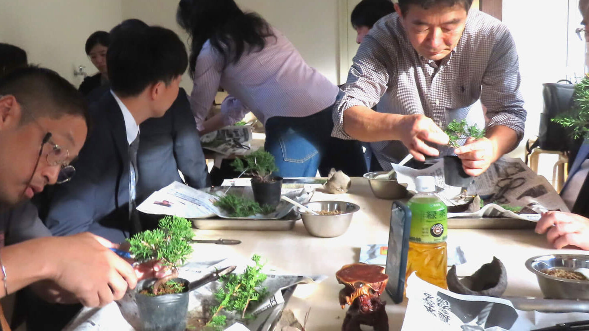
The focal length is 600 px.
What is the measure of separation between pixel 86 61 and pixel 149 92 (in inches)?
135

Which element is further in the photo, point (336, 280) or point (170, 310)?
point (336, 280)

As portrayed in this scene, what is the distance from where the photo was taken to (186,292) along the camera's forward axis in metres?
1.04

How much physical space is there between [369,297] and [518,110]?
1590 mm

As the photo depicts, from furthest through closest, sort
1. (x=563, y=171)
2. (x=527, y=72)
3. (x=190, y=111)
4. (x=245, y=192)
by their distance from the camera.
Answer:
1. (x=527, y=72)
2. (x=563, y=171)
3. (x=190, y=111)
4. (x=245, y=192)

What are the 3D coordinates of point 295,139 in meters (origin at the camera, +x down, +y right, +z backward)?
(-0.13, 0.01, -3.08)

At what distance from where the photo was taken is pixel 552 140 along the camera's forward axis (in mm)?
3997

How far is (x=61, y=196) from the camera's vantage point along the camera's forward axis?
188 cm

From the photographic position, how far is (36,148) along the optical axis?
123cm

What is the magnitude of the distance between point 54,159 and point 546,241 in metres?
1.26

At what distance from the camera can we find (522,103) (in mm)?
2371

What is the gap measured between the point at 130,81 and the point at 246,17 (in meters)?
1.00

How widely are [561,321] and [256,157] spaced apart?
1202 millimetres

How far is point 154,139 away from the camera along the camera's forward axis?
8.49 feet

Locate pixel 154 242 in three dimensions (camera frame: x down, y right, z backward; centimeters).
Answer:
(15, -27, -115)

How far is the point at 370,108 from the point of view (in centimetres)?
238

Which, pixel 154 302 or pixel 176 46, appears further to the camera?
pixel 176 46

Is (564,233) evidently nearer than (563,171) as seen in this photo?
Yes

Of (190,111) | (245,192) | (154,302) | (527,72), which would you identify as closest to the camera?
(154,302)

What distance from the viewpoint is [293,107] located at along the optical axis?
3082mm

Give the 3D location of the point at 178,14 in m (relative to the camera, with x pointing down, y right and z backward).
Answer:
(-0.81, -0.62, -3.22)

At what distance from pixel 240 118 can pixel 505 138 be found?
1951mm

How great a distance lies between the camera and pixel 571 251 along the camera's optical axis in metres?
1.51
